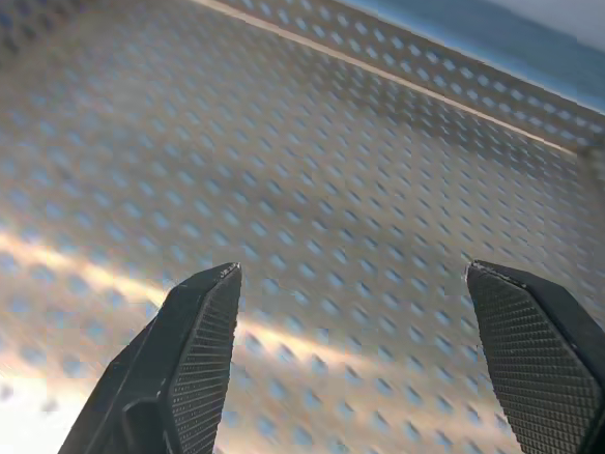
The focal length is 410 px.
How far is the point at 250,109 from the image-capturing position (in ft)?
0.929

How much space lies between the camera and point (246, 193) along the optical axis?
0.239m

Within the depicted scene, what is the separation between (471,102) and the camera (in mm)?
349

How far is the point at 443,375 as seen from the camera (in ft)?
0.686

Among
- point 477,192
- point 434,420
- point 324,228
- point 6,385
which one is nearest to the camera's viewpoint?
point 6,385

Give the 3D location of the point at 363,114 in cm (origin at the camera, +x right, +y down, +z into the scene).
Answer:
(4.7, -8.7, 31.5)

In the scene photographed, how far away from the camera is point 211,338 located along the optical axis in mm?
78

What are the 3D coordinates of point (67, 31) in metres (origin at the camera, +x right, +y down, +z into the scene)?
(-0.153, -0.128, 0.267)

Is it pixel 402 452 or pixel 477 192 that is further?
pixel 477 192

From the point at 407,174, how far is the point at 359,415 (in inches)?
6.65

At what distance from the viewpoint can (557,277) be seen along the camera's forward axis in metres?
0.275

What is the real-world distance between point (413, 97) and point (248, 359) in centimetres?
26.4

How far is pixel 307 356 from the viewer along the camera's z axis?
0.631 ft

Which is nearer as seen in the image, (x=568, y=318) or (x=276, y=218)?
(x=568, y=318)

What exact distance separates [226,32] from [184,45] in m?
0.040

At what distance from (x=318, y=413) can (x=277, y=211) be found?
11.0 centimetres

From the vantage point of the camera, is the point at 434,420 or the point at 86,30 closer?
the point at 434,420

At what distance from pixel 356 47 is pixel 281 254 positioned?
207 millimetres

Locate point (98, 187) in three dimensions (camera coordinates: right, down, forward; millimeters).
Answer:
(-105, -21, 212)

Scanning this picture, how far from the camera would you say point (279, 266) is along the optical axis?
216 millimetres

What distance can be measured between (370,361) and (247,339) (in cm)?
6.2

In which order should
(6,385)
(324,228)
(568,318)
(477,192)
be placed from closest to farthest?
(568,318)
(6,385)
(324,228)
(477,192)

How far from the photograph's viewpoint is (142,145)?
23.6 cm
